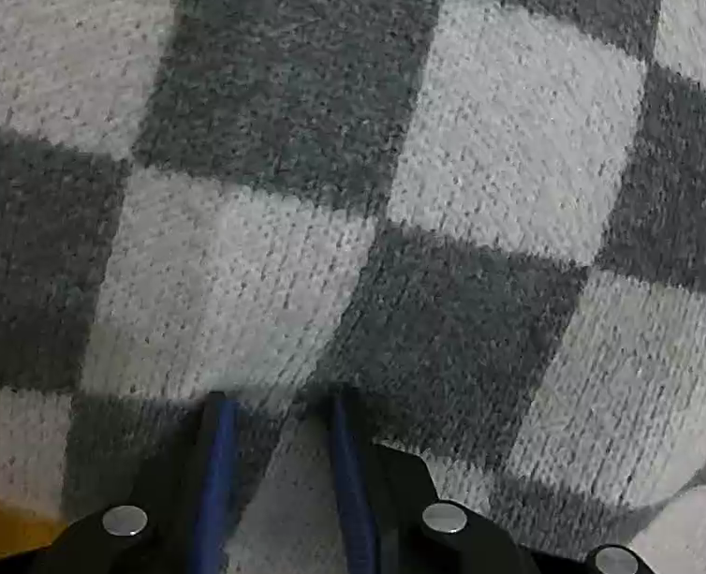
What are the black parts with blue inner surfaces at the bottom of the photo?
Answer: They are the fingers of the gripper.
Need depth of point (x=442, y=106) from the camera. No need to be exact.
Answer: Its depth is about 10 cm.
How far does the camera sit from point (x=649, y=52)? No need to be exact.
Answer: 10 cm or so.
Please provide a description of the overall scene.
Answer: A soft, knit-like fabric with grey and off-white checks fills most of the view. The two dark fingers of a gripper, with blue inner surfaces and round silver fasteners, extend over it from the bottom edge. A small patch of yellow-orange is visible in the lower left corner.
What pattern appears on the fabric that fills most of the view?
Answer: A grey and off-white checkered pattern.
